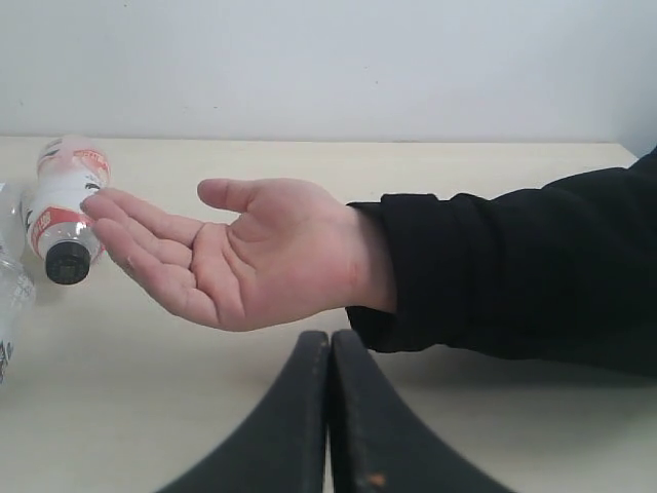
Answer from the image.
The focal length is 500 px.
**Question:** Where along the depth axis is the black sleeve at pixel (513, 272), counting from the camera, in inches?
**Answer:** 10.3

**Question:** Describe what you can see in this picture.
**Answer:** A person's open hand, palm up, reaches in from the right over a pale tabletop, with the arm in a black sleeve. On the left are a bottle with a red and white label and a dark cap, and some clear plastic items cut off by the edge of the photo. The dark tips of a gripper point up from the bottom, and a plain pale wall is behind the table.

**Question:** how far away is the surface at (235, 399) from the camera in this shot
In inches, please.
**Answer:** 13.2

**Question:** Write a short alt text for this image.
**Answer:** Open hand held out over a table beside bottles

**Question:** i need the depth for the surface at (586, 146)
In inches, please.
**Answer:** 27.9

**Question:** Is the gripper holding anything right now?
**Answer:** No, the gripper doesn't appear to be holding anything.

